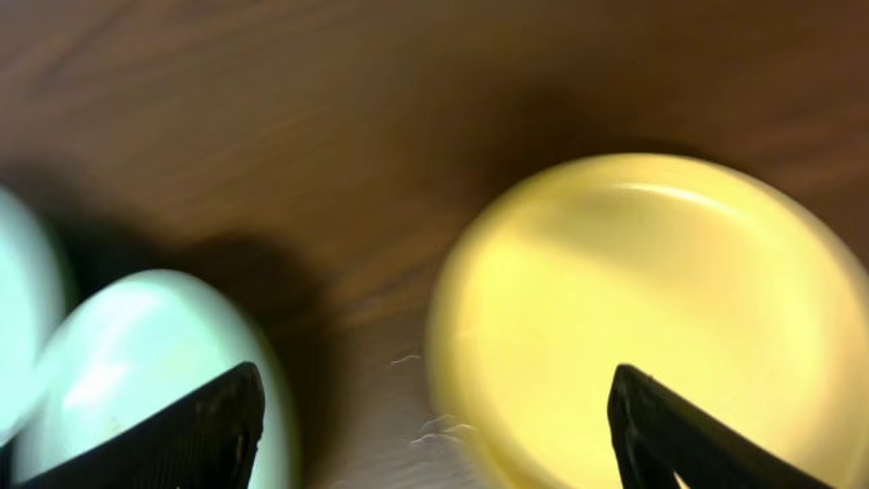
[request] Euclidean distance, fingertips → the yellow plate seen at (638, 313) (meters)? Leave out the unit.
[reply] 0.162
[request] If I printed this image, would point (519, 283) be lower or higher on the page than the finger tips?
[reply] higher
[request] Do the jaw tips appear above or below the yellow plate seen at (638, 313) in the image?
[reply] below
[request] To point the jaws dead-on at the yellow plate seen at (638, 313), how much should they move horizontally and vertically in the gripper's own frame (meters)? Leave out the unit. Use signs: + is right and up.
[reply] [0.103, -0.052]
